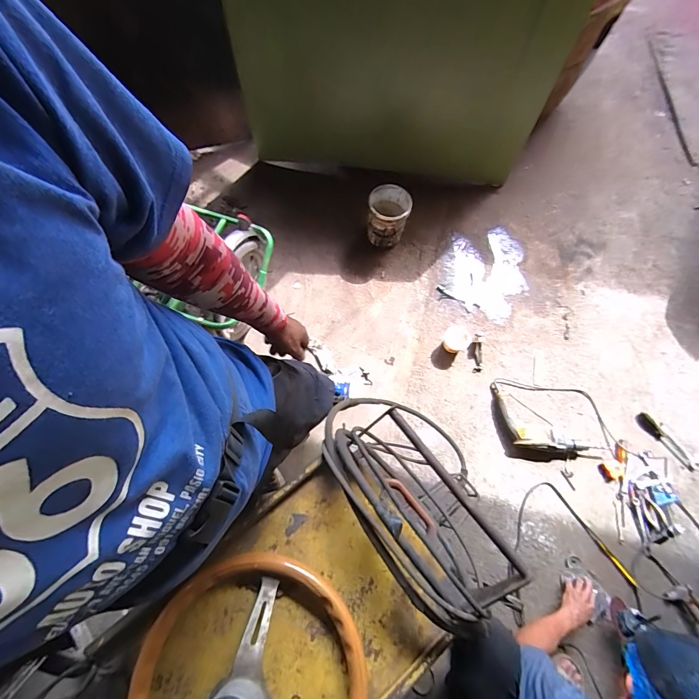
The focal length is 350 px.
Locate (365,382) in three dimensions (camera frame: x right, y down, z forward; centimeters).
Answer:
(6.5, 13.1, 138.1)

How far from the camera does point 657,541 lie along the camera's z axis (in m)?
1.208

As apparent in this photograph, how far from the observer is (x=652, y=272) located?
5.261 feet

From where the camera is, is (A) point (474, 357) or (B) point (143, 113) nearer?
(B) point (143, 113)

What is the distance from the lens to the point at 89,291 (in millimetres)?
173

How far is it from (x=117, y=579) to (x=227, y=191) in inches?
71.60

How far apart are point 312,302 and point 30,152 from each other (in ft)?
4.510

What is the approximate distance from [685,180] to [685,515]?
5.219 ft

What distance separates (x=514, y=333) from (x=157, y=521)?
148.9cm

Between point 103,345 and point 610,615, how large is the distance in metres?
1.627

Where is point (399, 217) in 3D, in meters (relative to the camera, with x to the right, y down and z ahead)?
(0.205, -0.538, 1.411)

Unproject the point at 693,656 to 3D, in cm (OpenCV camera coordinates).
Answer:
(61.9, 55.2, 62.2)

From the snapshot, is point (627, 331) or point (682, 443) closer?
point (682, 443)

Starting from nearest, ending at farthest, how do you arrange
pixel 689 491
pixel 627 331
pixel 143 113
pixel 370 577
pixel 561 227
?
1. pixel 143 113
2. pixel 370 577
3. pixel 689 491
4. pixel 627 331
5. pixel 561 227

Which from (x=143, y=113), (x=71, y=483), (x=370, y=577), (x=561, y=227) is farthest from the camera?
(x=561, y=227)

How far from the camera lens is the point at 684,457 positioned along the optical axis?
1.305m

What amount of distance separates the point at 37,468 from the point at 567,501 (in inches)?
59.78

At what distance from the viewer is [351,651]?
56.8 cm

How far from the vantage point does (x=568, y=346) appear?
1.455 metres

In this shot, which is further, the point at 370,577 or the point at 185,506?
the point at 370,577

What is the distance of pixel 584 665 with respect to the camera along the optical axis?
3.553 feet

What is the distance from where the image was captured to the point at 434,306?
150.9 centimetres

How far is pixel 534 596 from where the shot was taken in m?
1.174
